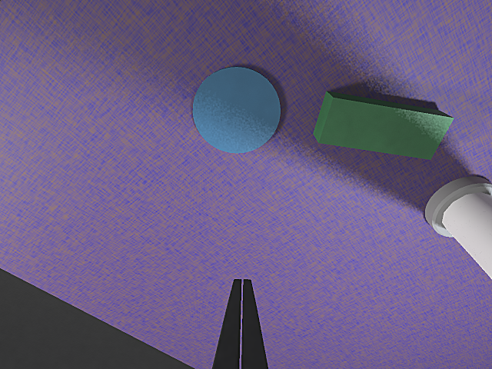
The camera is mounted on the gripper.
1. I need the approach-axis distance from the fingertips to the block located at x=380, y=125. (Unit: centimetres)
About 21.2 cm
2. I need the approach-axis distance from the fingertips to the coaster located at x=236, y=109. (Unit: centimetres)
About 22.9 cm
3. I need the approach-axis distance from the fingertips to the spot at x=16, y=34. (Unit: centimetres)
About 22.3 cm
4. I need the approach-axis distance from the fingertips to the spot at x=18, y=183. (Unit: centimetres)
About 22.5 cm
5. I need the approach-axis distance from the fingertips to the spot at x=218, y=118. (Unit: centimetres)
About 22.8 cm
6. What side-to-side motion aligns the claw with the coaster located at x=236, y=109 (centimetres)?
Left by 1.1 cm
